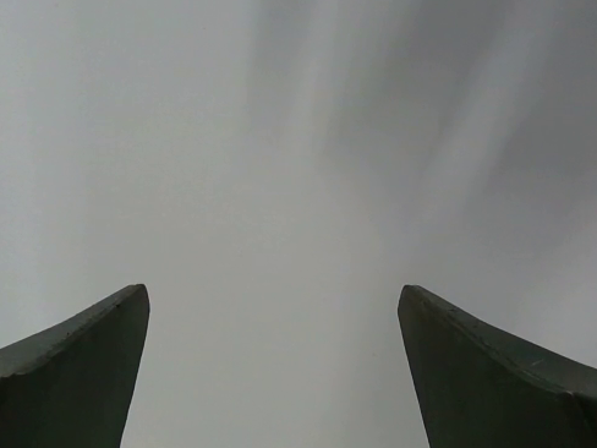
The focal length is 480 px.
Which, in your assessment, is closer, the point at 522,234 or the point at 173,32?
the point at 522,234

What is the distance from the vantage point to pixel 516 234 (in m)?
0.195

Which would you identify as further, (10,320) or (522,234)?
(10,320)

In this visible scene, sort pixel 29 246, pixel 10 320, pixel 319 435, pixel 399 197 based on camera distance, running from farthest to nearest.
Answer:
pixel 10 320
pixel 29 246
pixel 319 435
pixel 399 197

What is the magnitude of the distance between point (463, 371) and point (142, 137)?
22.8 centimetres

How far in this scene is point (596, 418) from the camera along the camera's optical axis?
59mm

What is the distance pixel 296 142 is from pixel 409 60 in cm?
6.3

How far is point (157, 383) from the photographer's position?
370 millimetres

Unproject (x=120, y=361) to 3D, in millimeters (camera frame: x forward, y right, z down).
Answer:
(120, -46, 35)

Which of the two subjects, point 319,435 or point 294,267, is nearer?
point 294,267

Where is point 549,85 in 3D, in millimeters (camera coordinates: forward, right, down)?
(170, 87, -48)

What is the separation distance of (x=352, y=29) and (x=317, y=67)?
22 mm

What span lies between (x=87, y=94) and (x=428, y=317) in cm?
24.7

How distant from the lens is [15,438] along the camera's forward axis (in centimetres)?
7.2

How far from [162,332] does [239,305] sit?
8.6cm

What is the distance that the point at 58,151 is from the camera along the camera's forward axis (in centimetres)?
31.7

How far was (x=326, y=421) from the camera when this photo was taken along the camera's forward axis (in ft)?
0.953

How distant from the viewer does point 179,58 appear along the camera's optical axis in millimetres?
239

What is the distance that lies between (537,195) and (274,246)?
12.8 cm

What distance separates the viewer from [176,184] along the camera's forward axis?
274 mm

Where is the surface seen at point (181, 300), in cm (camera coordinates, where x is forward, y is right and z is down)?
(31.3, -7.9, 5.0)

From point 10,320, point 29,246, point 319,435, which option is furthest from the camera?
point 10,320

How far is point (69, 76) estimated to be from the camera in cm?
28.3
